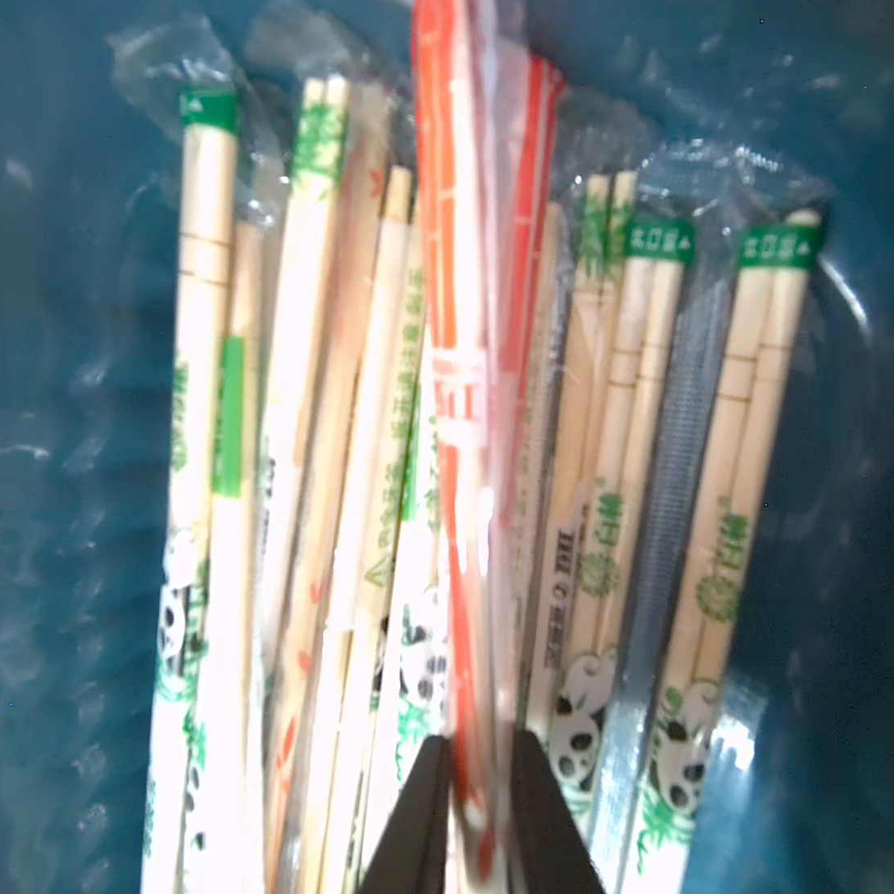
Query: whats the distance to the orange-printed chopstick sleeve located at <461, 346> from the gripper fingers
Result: Roughly 67 mm
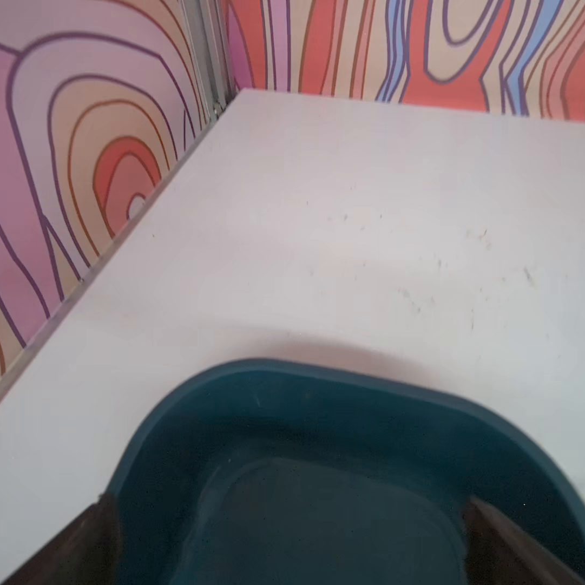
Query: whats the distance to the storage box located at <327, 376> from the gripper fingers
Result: Roughly 68 mm
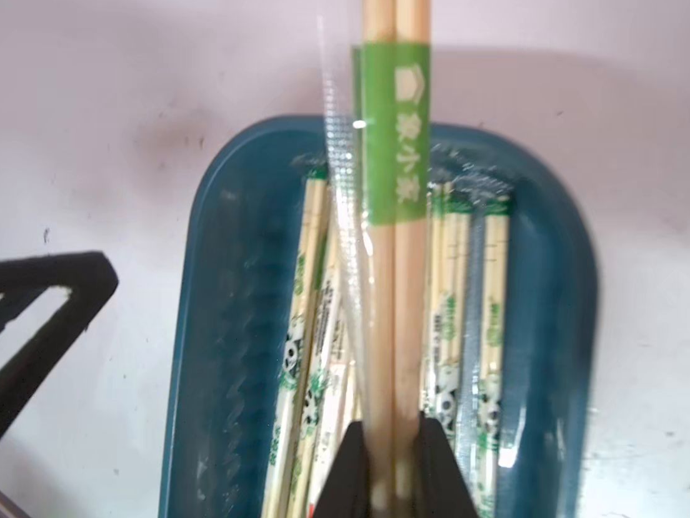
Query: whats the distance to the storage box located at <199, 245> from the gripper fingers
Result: Roughly 135 mm
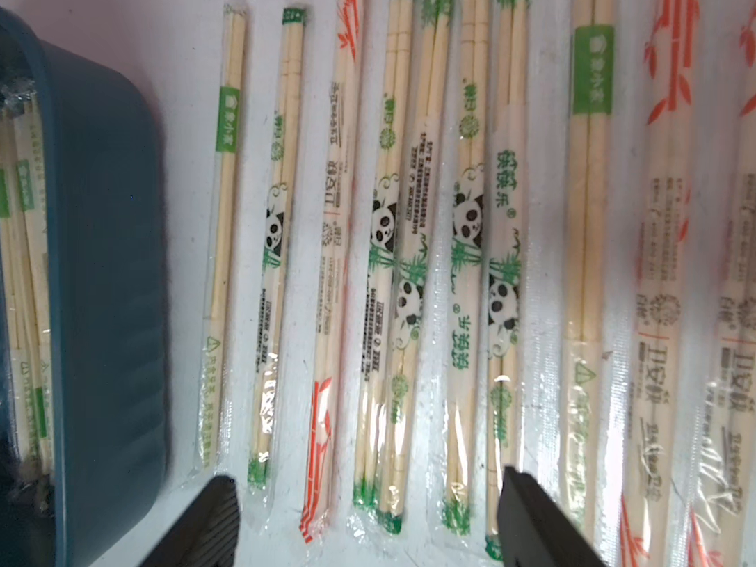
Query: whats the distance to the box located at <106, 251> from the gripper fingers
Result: Roughly 162 mm
